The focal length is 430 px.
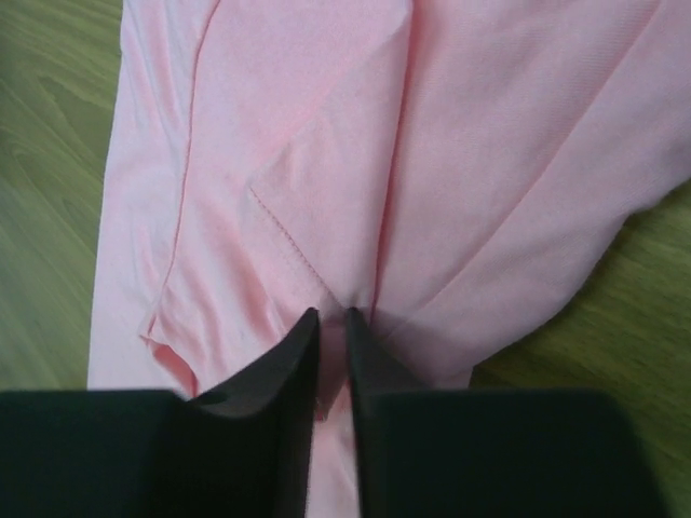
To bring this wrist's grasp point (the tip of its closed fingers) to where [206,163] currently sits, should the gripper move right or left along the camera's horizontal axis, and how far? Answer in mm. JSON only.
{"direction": "left", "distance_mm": 56}

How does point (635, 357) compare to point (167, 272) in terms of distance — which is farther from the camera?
point (167, 272)

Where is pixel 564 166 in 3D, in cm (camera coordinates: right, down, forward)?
(5.2, -2.3, 10.2)

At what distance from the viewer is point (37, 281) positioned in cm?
37.4

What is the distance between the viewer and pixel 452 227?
12.0 centimetres

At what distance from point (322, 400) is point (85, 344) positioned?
26.0 cm

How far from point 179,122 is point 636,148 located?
0.580 feet

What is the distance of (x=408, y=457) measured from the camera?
0.102 feet

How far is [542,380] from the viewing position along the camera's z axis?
0.12 m

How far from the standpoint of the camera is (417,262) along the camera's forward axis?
129 millimetres

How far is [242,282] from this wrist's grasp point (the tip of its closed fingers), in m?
0.05

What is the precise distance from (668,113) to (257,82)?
4.98 inches

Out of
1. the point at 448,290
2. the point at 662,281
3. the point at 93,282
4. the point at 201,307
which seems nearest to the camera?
the point at 662,281

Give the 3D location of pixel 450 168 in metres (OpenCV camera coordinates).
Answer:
(0.028, -0.026, 0.117)

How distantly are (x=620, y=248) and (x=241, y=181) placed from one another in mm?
131

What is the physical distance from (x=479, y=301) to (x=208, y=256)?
121 mm

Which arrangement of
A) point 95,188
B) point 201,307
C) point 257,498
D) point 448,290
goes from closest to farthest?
1. point 257,498
2. point 448,290
3. point 201,307
4. point 95,188

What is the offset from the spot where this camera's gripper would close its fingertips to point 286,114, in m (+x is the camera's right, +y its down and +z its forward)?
(-0.016, -0.071, 0.002)

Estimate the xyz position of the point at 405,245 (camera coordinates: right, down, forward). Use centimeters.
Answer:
(1.8, -0.5, 13.0)

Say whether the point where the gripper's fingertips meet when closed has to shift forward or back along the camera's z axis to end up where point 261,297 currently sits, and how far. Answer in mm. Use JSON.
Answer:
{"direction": "forward", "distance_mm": 25}

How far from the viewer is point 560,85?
0.317 feet

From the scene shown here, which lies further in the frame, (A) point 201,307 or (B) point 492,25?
(A) point 201,307

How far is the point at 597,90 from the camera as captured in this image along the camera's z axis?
93 mm

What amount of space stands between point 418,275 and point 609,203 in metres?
0.05

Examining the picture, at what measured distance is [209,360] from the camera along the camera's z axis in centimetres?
19.7

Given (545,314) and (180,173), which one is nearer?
(545,314)

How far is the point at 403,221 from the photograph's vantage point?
0.424ft
